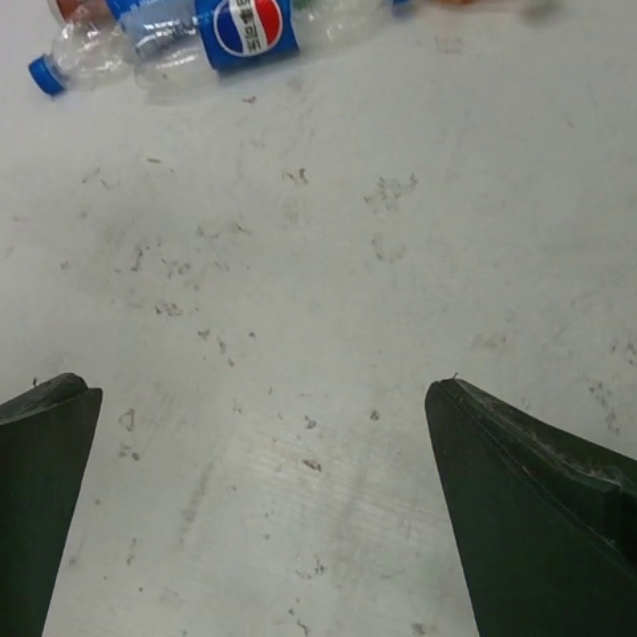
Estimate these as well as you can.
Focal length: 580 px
The blue label at (246, 32) is located 382 mm from the end effector's fingertips.
